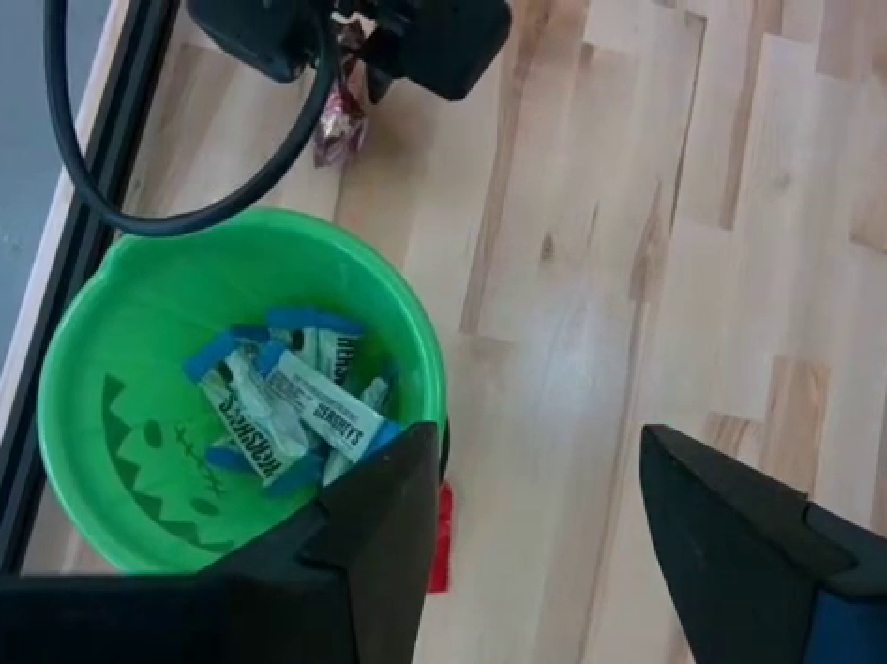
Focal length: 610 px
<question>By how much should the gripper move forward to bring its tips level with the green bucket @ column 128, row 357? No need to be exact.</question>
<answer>17 centimetres</answer>
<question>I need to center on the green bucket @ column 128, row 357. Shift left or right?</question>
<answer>left</answer>
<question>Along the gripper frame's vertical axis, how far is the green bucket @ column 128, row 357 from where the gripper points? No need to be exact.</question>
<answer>5 centimetres down</answer>
